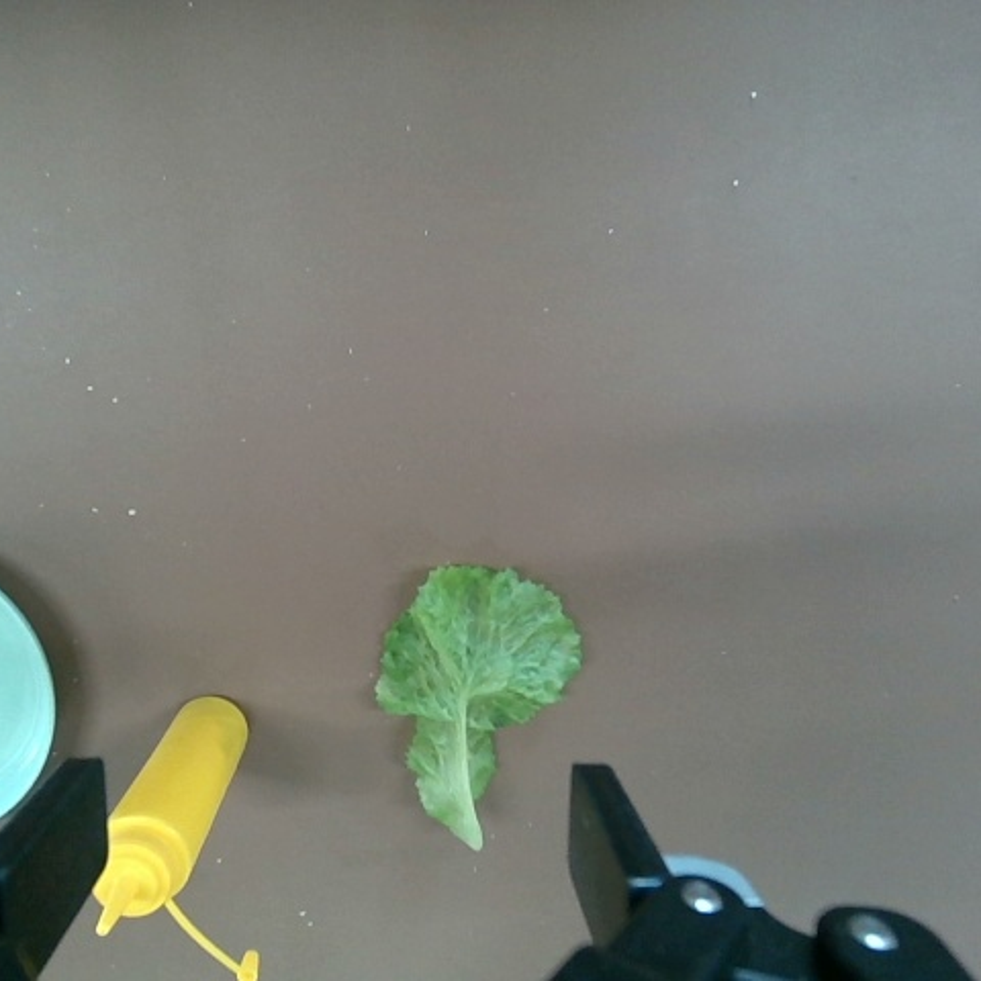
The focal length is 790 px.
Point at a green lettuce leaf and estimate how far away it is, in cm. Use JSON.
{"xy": [485, 648], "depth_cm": 47.0}
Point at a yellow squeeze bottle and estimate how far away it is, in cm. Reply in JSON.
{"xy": [158, 826], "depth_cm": 36.3}
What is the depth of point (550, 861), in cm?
51.6
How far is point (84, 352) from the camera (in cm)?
45.7
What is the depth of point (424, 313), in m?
0.448
